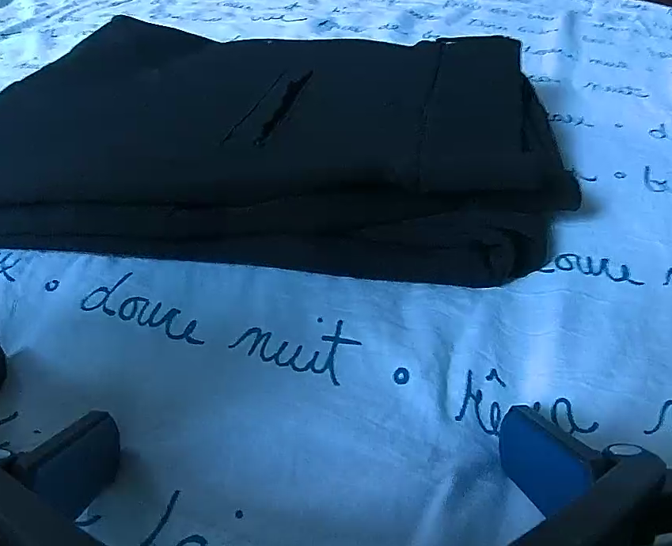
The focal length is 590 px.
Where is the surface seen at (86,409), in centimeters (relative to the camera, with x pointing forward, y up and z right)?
(15.3, -3.8, -7.0)

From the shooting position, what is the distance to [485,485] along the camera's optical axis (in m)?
0.134

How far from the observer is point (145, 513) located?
0.129m

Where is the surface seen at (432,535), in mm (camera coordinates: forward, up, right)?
(124, -59, 22)

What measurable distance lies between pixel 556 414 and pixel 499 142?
0.340 ft

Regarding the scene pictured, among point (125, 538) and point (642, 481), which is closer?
point (642, 481)

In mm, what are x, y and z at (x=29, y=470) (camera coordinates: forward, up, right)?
(89, -34, -53)

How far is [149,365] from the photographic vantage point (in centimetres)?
16.5

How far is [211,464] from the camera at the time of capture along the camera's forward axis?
0.140m

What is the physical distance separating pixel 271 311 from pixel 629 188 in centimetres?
15.7

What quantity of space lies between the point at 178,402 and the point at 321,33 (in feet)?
1.079

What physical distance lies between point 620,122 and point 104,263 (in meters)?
0.258

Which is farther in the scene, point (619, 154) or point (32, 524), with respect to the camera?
point (619, 154)

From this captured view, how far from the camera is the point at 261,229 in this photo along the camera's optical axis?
195 mm

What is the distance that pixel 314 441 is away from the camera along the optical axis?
14.5 cm

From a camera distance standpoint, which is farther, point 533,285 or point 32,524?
point 533,285

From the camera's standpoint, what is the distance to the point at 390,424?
14.9 centimetres

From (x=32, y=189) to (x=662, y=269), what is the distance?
0.228m

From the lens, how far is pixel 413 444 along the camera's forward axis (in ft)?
0.473

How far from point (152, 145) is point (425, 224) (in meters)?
0.107

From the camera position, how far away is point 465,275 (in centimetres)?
18.6

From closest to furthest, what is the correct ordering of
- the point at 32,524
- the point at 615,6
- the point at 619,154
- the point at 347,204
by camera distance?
the point at 32,524 → the point at 347,204 → the point at 619,154 → the point at 615,6

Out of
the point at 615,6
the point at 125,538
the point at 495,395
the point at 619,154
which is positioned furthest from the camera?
the point at 615,6
